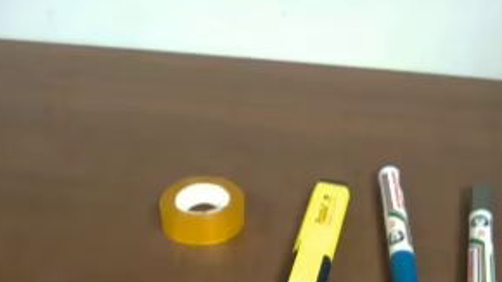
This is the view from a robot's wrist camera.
<question>Estimate the width of the yellow tape roll at x=203, y=198: is it above 30mm?</question>
<answer>yes</answer>
<question>With respect to the yellow tape roll at x=203, y=198, what is the relative position of the blue-capped marker at x=399, y=236 along the camera's left/right, up/down and forward/back axes? Answer in millimeters. Roughly is fine. Use signs: + is left and down and forward.</question>
<answer>(-125, 24, -29)</answer>
<question>Consider the blue-capped marker at x=399, y=236. Is the yellow highlighter at x=322, y=227 to its right or its left in the image?</question>
<answer>left</answer>
